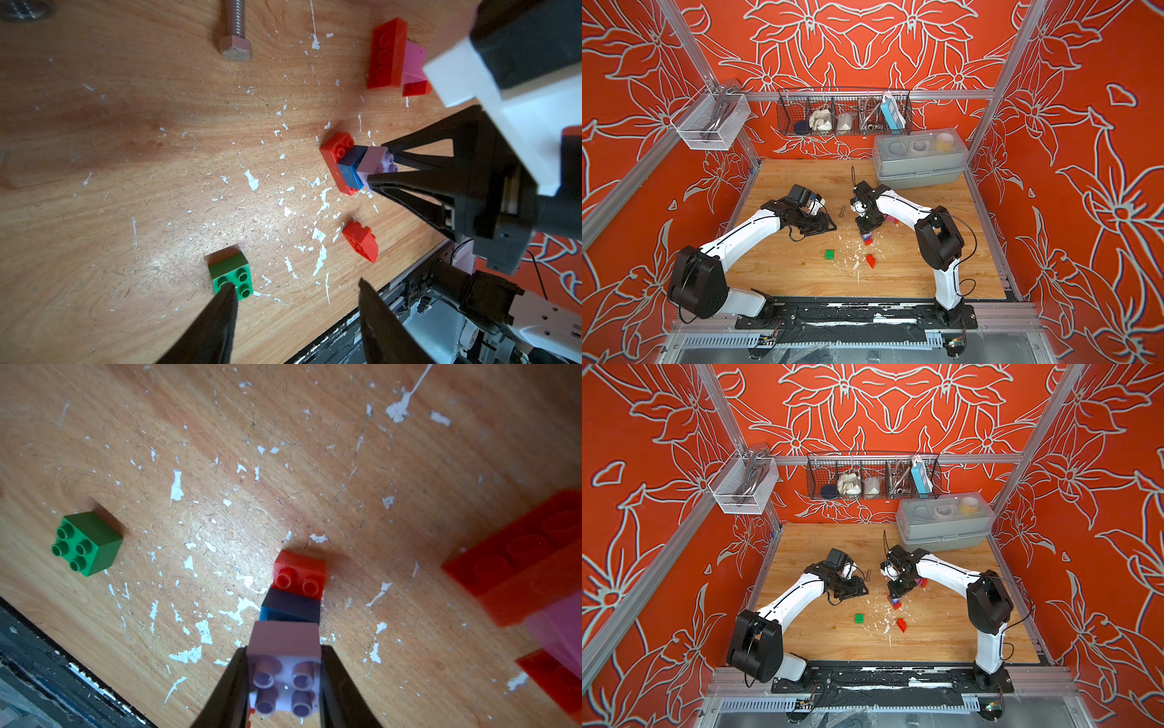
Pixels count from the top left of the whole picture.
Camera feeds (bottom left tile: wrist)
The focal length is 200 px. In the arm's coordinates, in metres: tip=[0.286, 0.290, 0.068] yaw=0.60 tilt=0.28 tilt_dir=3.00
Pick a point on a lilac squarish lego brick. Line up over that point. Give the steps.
Lilac squarish lego brick: pixel (285, 679)
Where the gripper would land: (286, 658)
Offset right in the image ≈ 0.001 m
Offset up in the image ≈ -0.003 m
Image right, in the arm's axes = (cos(yaw), sin(yaw)) = (cos(0.60), sin(0.60)) = (0.825, 0.565)
Image up, in the arm's axes = (-sin(yaw), cos(yaw)) = (-0.565, 0.825)
Move = offset right · image right + offset up · image up = 0.001 · (0.825, 0.565) + (-0.003) · (-0.565, 0.825) = (0.003, -0.002) m
Target = tip + move = (0.286, 0.290) + (0.003, -0.002) = (0.289, 0.288) m
Length of the move = √(0.003² + (-0.002)²) = 0.004 m
Lined up already (within 0.02 m)? 0.004 < 0.02, so yes
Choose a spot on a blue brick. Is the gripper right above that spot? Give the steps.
Blue brick: pixel (289, 608)
Where the gripper would land: (286, 658)
Offset right in the image ≈ -0.003 m
Offset up in the image ≈ 0.012 m
Image right, in the arm's axes = (cos(yaw), sin(yaw)) = (cos(0.60), sin(0.60)) = (0.825, 0.565)
Image up, in the arm's axes = (-sin(yaw), cos(yaw)) = (-0.565, 0.825)
Move = offset right · image right + offset up · image up = -0.003 · (0.825, 0.565) + 0.012 · (-0.565, 0.825) = (-0.009, 0.008) m
Target = tip + move = (0.286, 0.290) + (-0.009, 0.008) = (0.277, 0.298) m
Length of the move = √((-0.009)² + 0.008²) = 0.012 m
Lined up (within 0.02 m)? 0.012 < 0.02, so yes
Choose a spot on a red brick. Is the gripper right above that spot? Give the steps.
Red brick: pixel (299, 574)
Where the gripper would land: (286, 658)
Offset right in the image ≈ 0.000 m
Offset up in the image ≈ 0.025 m
Image right, in the arm's axes = (cos(yaw), sin(yaw)) = (cos(0.60), sin(0.60)) = (0.825, 0.565)
Image up, in the arm's axes = (-sin(yaw), cos(yaw)) = (-0.565, 0.825)
Move = offset right · image right + offset up · image up = 0.000 · (0.825, 0.565) + 0.025 · (-0.565, 0.825) = (-0.014, 0.021) m
Target = tip + move = (0.286, 0.290) + (-0.014, 0.021) = (0.272, 0.311) m
Length of the move = √((-0.014)² + 0.021²) = 0.025 m
Lined up (within 0.02 m)? 0.025 ≥ 0.02, so no
